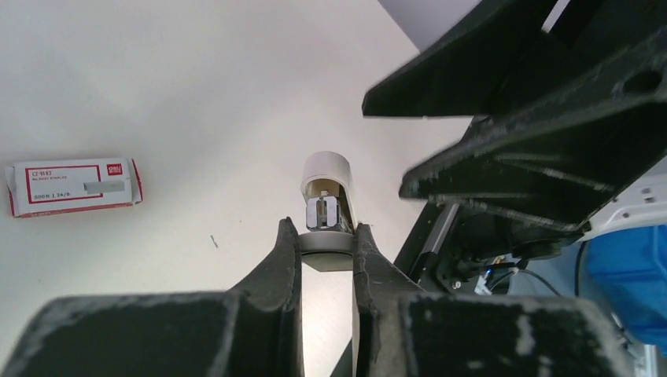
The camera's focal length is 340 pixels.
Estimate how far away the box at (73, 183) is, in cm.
26.0
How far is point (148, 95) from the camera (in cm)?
31.7
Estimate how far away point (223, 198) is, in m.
0.323
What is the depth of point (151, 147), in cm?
30.3
